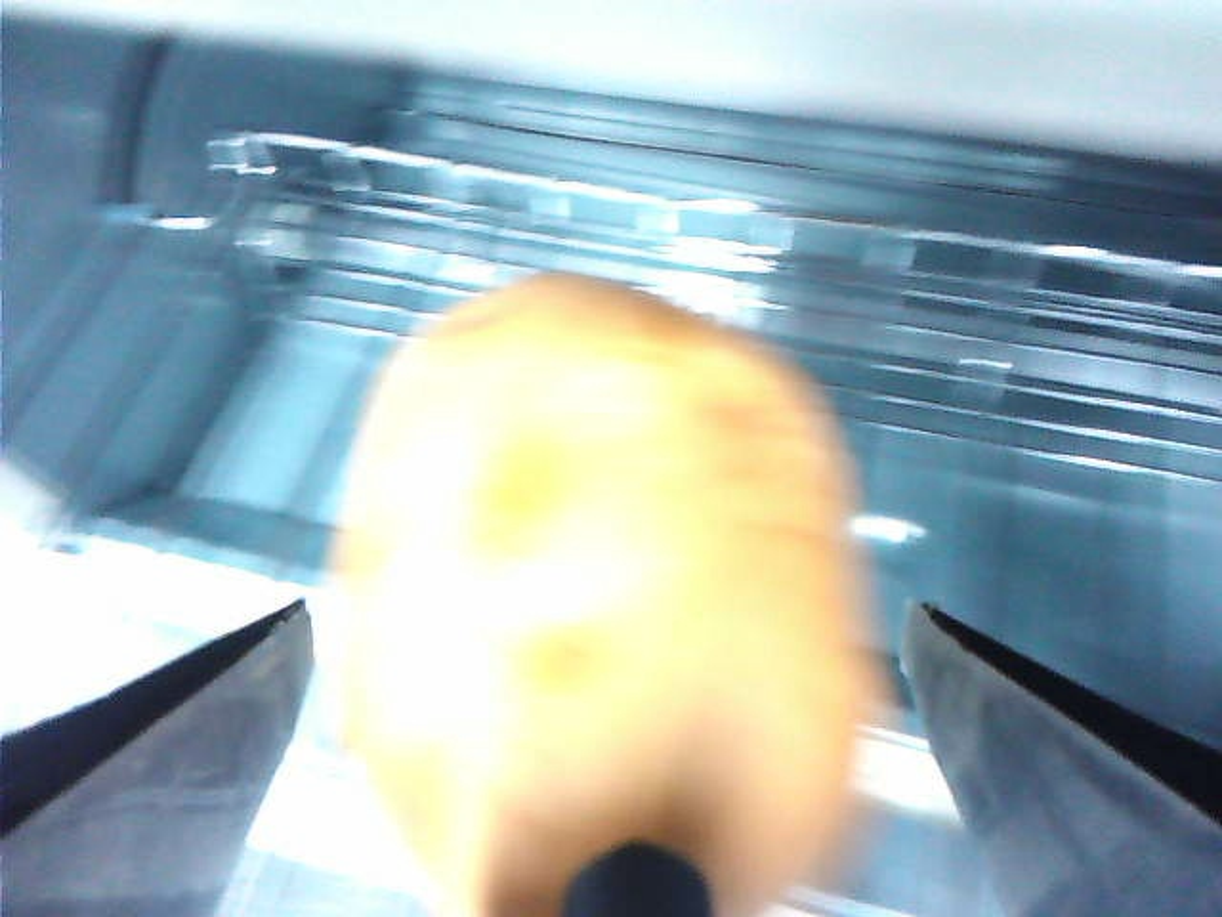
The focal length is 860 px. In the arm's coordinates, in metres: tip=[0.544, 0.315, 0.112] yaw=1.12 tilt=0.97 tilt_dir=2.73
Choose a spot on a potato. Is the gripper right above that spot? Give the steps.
Potato: pixel (594, 595)
Spot straight below the gripper: (625, 622)
Offset right in the image ~ 0.000 m
Offset up in the image ~ -0.018 m (as if seen from straight overhead; perspective puts the point's pixel above the landing spot)
Image right, in the arm's axes = (cos(yaw), sin(yaw)) = (cos(1.12), sin(1.12)) = (0.436, 0.900)
Image up, in the arm's axes = (-sin(yaw), cos(yaw)) = (-0.900, 0.436)
Move = offset right * image right + offset up * image up = 0.000 * (0.436, 0.900) + (-0.018) * (-0.900, 0.436) = (0.016, -0.008) m
Target = tip + move = (0.544, 0.315) + (0.016, -0.008) = (0.560, 0.307) m
Length of the move = sqrt(0.016**2 + (-0.008)**2) = 0.018 m
Lined up (within 0.02 m)? 0.018 < 0.02, so yes
